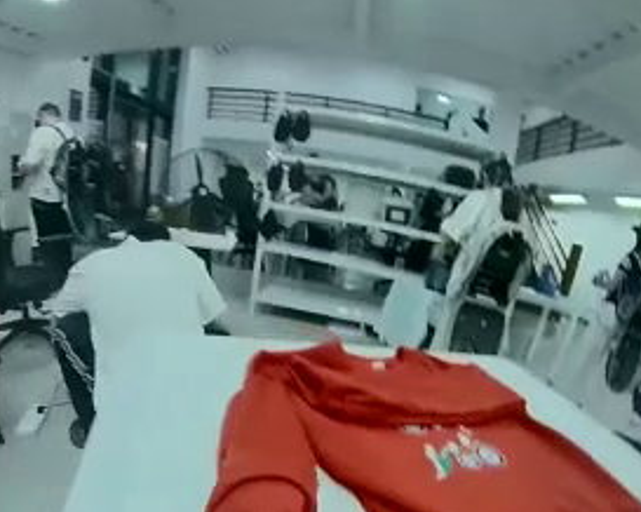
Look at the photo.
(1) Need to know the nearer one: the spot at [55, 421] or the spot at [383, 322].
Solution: Should be the spot at [55, 421].
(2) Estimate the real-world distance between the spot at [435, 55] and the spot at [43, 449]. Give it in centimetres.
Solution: Looks like 434.8 centimeters.
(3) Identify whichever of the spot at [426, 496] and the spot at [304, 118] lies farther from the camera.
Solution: The spot at [304, 118] is the more distant one.
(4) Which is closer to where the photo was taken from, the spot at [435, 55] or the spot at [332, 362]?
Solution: Closer: the spot at [332, 362]
